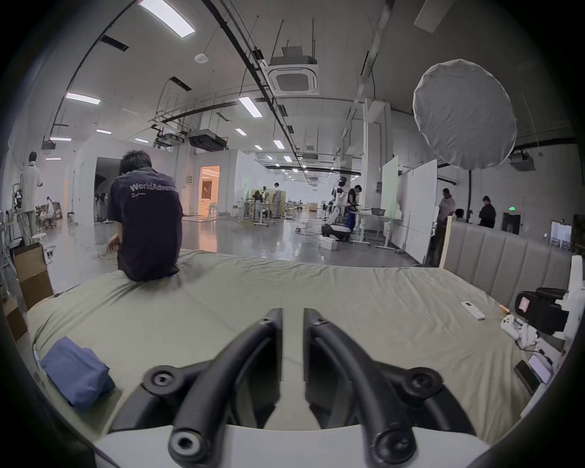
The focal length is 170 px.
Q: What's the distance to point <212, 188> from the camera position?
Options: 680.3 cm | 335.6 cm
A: 680.3 cm
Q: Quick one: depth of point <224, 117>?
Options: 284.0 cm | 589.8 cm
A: 589.8 cm
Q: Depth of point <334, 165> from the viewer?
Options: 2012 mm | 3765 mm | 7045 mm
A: 7045 mm
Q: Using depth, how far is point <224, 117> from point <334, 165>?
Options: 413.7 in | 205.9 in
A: 205.9 in
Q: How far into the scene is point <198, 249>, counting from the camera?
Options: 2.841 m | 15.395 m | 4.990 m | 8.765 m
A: 2.841 m
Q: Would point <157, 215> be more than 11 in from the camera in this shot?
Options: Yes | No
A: Yes
